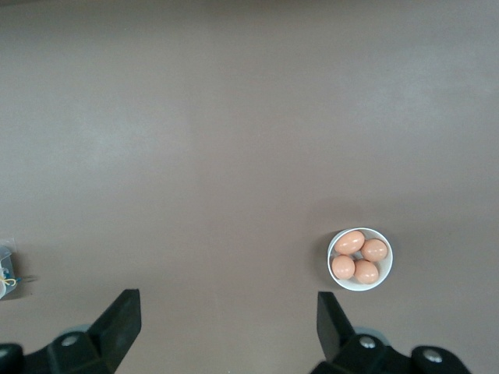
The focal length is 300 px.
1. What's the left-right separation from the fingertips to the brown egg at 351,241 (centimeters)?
right: 19.3
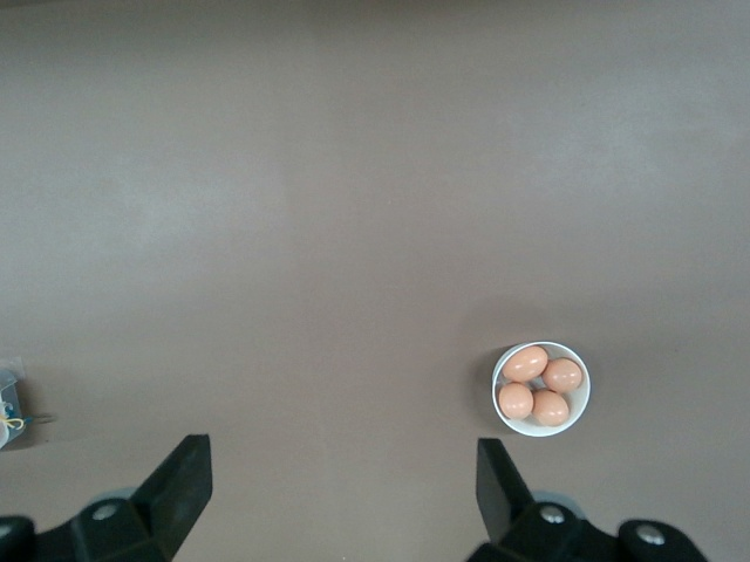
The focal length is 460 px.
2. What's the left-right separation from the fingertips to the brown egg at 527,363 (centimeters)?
right: 19.3
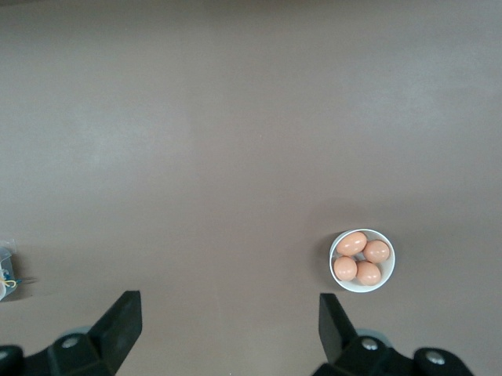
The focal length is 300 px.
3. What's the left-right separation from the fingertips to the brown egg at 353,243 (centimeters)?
right: 19.3
